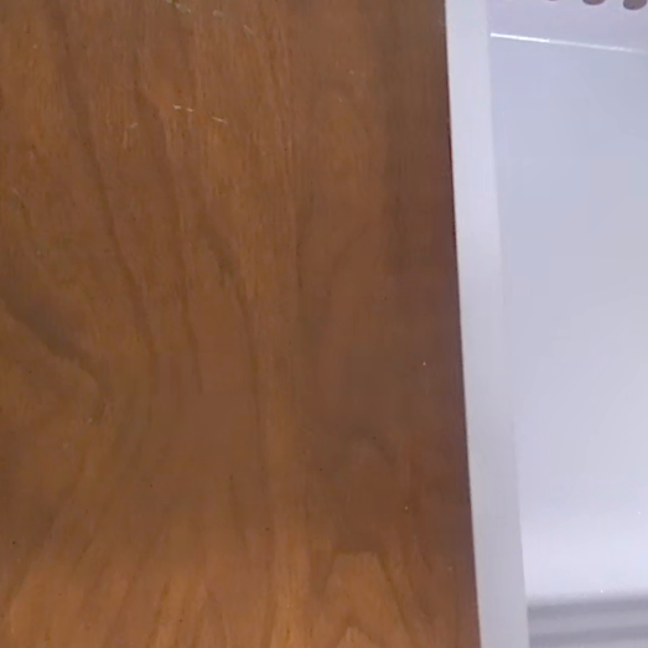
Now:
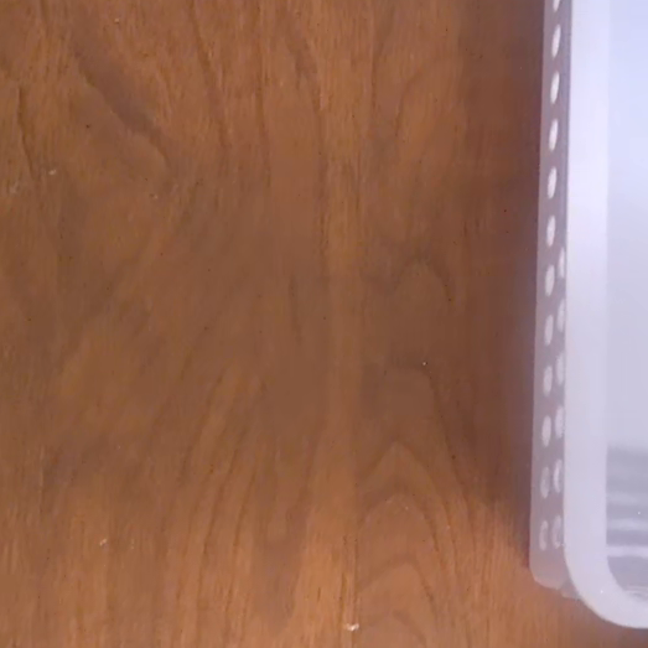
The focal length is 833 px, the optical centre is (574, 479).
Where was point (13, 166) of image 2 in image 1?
out of view
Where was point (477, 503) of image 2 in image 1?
out of view
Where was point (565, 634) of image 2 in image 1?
out of view
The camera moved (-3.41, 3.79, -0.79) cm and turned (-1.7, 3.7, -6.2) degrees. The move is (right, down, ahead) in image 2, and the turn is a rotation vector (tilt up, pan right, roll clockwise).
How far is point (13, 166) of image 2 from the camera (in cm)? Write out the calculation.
Match in image 1: out of view, so can't triangulate
Depth by eye ≈ 23.4 cm
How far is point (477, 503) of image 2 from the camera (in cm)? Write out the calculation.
Match in image 1: out of view, so can't triangulate
Depth by eye ≈ 26.8 cm
